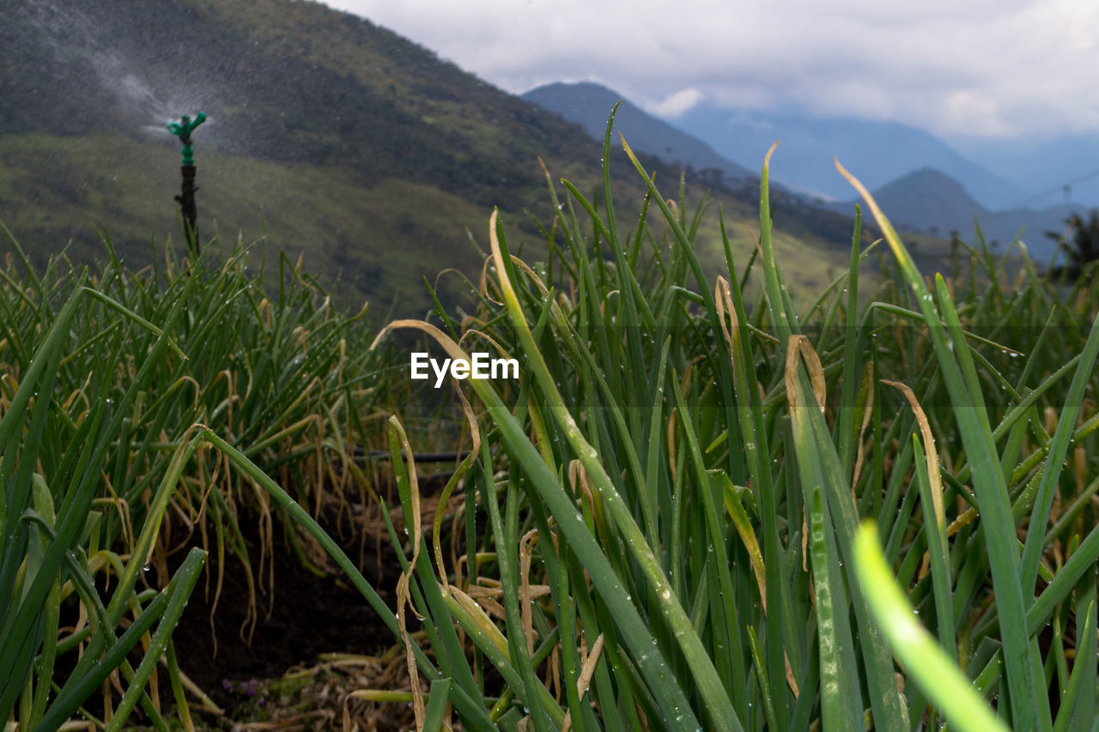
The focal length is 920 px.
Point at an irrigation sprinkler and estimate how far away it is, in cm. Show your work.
Pixel: (188, 178)
Edge pixels: (185, 114), (192, 254)
Span in the image = sqrt((192 - 185)^2 + (254 - 114)^2) = 140 px
Real span ≈ 45.0 cm
Depth = focal length * real span / span in the image = 920 * 45.0 / 140 = 295.7 cm
